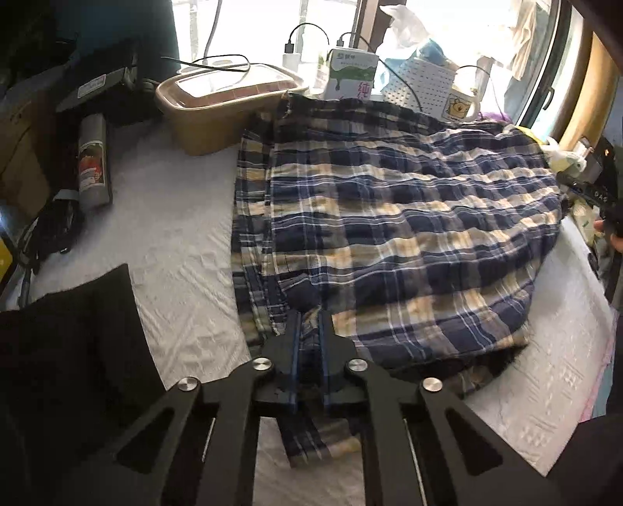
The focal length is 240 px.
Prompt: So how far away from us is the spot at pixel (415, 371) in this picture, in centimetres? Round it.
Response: 11 centimetres

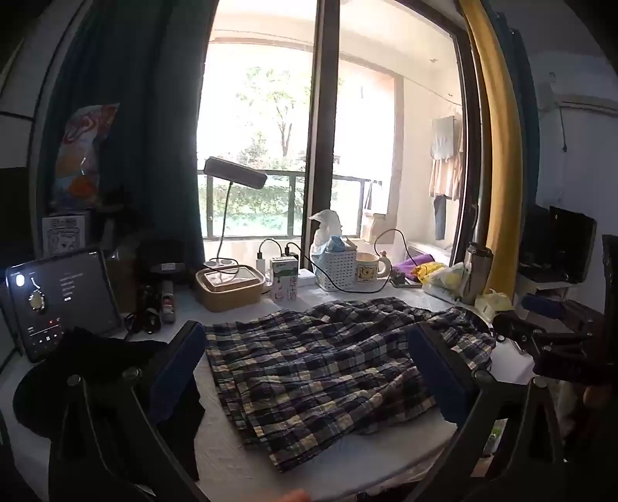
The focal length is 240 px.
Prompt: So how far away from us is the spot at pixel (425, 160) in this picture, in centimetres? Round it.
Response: 219 centimetres

